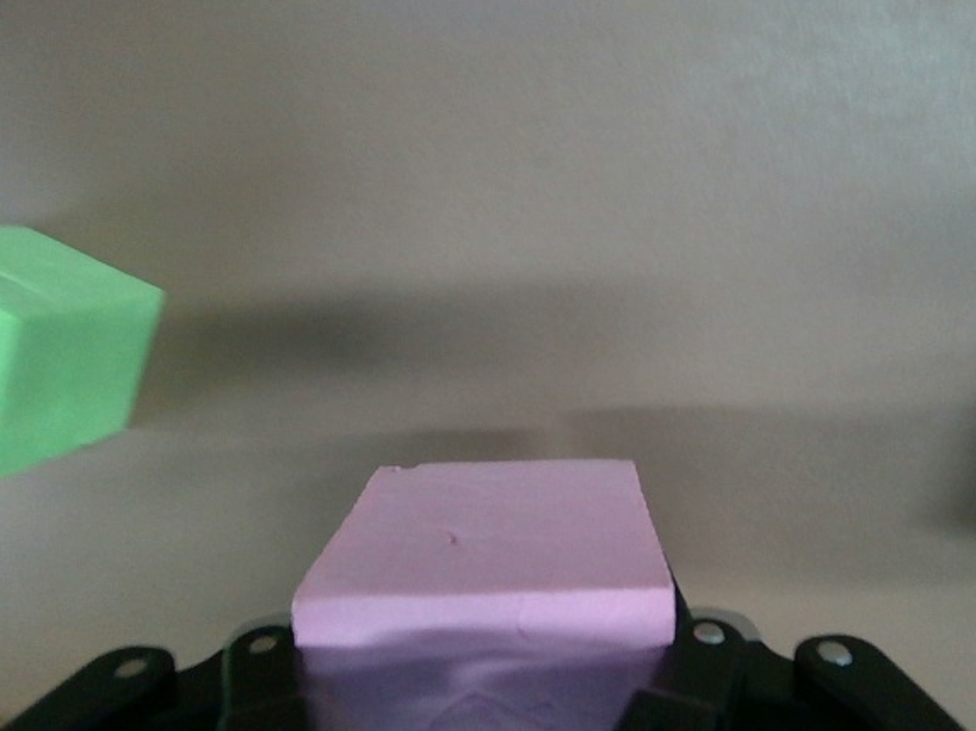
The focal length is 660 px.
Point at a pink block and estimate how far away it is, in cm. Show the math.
Location: (459, 556)
Endpoints: (314, 566), (661, 550)
Size in the image = sqrt((661 - 314)^2 + (566 - 550)^2) = 347 px
Physical size: about 6.2 cm
Depth = focal length * physical size / size in the image = 660 * 6.2 / 347 = 11.8 cm
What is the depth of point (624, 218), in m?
0.215
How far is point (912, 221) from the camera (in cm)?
20.3
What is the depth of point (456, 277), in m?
0.226
